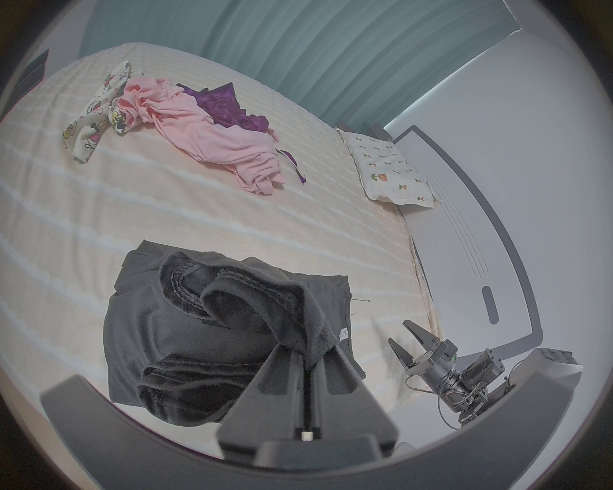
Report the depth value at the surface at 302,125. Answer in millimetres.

678 mm.

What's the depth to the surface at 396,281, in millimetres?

522 mm.

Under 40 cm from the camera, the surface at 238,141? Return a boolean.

True

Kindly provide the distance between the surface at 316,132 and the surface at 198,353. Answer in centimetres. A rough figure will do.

92 cm.

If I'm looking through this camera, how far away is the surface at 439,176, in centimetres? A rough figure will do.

73 cm.

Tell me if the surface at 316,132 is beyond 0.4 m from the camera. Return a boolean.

True

